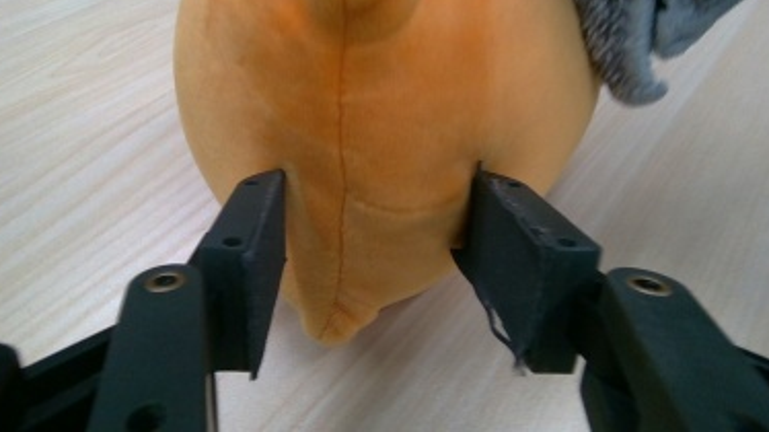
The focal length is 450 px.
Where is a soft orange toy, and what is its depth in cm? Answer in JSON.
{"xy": [383, 66], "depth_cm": 7.5}
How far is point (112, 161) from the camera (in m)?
0.192
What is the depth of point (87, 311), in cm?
15.0
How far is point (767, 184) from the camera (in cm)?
18.4
